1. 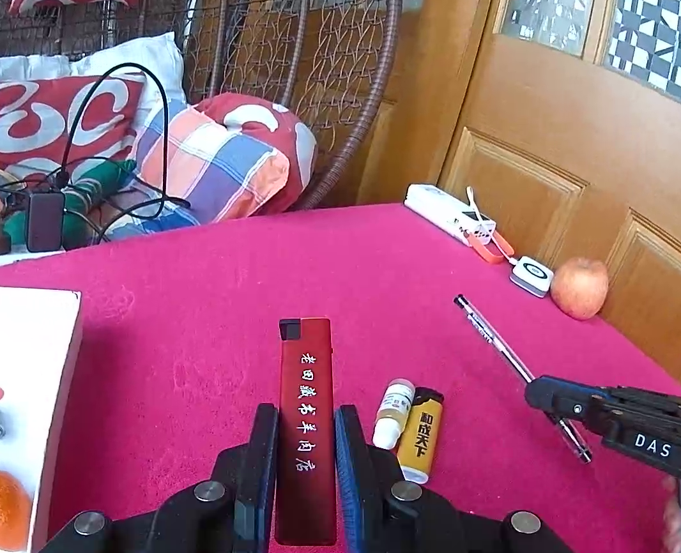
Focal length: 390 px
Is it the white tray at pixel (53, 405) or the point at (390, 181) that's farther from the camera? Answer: the point at (390, 181)
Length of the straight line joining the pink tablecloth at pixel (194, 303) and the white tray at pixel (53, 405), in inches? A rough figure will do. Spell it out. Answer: seven inches
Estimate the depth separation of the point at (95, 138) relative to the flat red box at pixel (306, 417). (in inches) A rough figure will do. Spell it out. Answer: twenty inches
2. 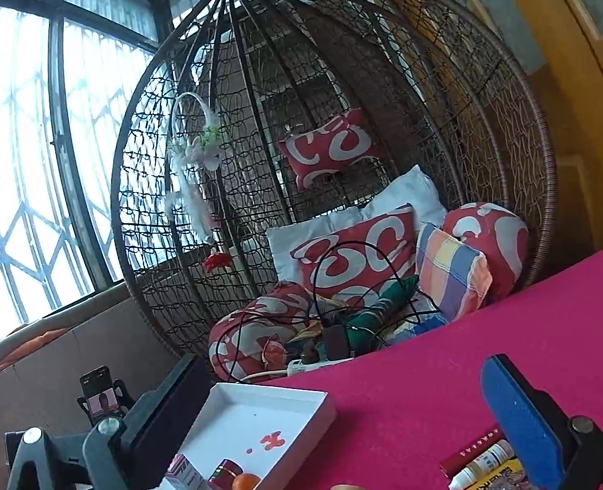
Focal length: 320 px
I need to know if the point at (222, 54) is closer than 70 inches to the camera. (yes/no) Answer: yes
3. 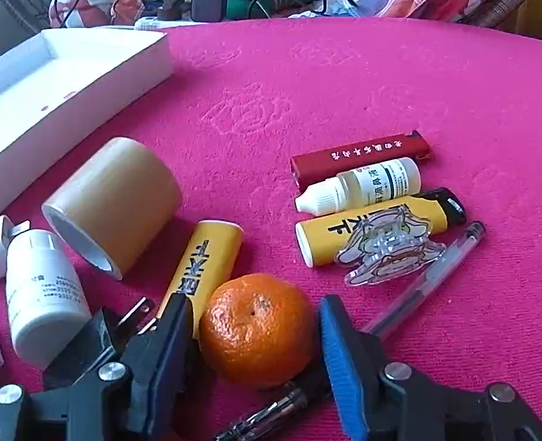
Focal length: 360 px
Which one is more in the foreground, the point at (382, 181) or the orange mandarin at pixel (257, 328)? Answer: the orange mandarin at pixel (257, 328)
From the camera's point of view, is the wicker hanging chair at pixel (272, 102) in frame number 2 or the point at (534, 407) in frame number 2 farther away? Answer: the wicker hanging chair at pixel (272, 102) in frame number 2
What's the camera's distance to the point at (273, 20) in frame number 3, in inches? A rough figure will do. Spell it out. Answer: fifteen inches
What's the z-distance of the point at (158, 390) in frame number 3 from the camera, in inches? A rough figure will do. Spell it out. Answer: three inches
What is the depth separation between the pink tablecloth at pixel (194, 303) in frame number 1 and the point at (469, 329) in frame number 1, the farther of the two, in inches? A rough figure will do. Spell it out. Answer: three inches
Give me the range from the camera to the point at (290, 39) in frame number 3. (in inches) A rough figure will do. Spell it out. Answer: thirteen inches
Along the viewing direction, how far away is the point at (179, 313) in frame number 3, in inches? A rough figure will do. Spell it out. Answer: four inches
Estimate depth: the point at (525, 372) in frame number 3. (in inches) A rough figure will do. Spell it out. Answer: four inches
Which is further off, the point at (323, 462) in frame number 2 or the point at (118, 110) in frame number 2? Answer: the point at (118, 110) in frame number 2
